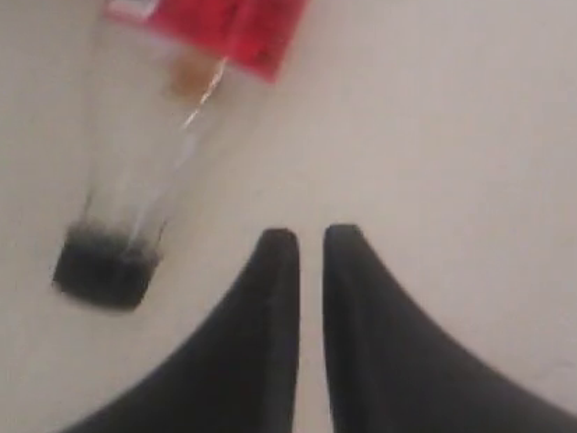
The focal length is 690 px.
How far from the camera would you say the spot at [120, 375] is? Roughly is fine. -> 0.26 m
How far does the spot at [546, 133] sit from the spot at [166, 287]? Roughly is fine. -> 0.15 m
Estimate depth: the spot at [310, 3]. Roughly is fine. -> 0.26 m
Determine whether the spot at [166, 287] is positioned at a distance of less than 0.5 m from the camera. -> yes
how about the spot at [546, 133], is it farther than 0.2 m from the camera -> yes
